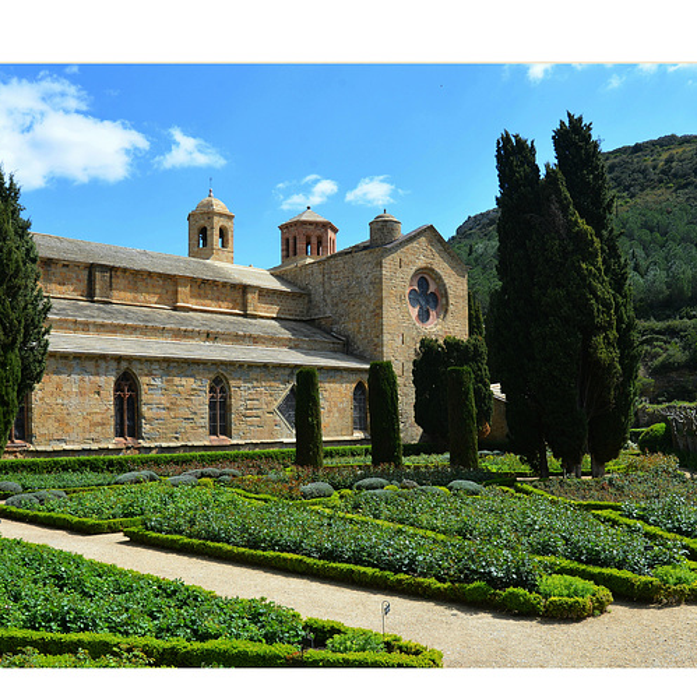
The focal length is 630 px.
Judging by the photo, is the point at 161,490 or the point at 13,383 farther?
the point at 161,490

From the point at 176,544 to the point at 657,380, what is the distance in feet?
28.5

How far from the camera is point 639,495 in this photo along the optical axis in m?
8.17

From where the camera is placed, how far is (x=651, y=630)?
543cm

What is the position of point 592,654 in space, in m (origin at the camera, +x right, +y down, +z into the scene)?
(1.93, 2.42, 5.05)

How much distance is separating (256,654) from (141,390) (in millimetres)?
13769

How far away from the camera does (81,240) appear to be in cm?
2292

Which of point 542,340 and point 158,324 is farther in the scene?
point 158,324

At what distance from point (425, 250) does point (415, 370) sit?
18.0 ft

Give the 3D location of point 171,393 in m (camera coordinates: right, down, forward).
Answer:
(-5.16, 1.30, 18.09)

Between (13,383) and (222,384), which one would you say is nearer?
(13,383)

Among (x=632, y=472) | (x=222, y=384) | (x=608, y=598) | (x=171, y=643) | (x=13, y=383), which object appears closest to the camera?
(x=171, y=643)

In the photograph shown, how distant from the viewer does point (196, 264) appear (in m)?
26.6

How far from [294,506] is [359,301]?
17317mm

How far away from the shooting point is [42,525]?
1006 cm

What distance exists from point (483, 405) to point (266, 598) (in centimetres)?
1880

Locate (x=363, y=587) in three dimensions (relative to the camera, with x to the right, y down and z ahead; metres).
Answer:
(0.17, 2.68, 7.06)

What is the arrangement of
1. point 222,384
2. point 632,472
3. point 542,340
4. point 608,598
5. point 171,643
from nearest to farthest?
point 171,643 → point 608,598 → point 632,472 → point 542,340 → point 222,384

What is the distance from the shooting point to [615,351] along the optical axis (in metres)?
11.3

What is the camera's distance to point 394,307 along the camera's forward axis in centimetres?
2618

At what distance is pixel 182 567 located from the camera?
7.76m

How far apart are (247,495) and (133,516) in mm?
2176

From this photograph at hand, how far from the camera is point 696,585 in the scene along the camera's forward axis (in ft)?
19.1
